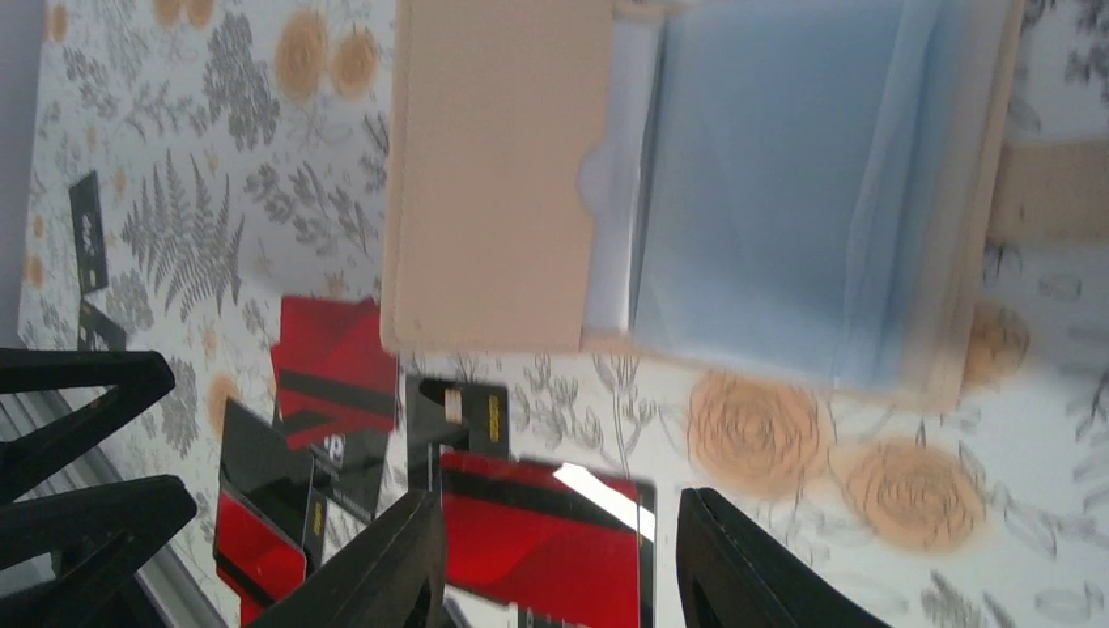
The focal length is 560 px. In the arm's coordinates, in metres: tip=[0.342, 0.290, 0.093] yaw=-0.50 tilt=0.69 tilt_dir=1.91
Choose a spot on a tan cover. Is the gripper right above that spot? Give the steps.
Tan cover: at (498, 124)
Spot straight below the gripper: (718, 432)
Error right in the image ≈ -0.045 m
Error up in the image ≈ 0.086 m
Image right, in the arm's axes = (cos(yaw), sin(yaw)) = (cos(-0.50), sin(-0.50)) = (0.878, -0.479)
Image up, in the arm's axes = (-sin(yaw), cos(yaw)) = (0.479, 0.878)
Move = error right × image right + error up × image up = -0.045 × (0.878, -0.479) + 0.086 × (0.479, 0.878) = (0.002, 0.097) m
New position = tip + move = (0.342, 0.290) + (0.002, 0.097) = (0.344, 0.387) m
Distance to move = √(0.002² + 0.097²) = 0.097 m
Lined up (within 0.02 m)? 0.097 ≥ 0.02, so no
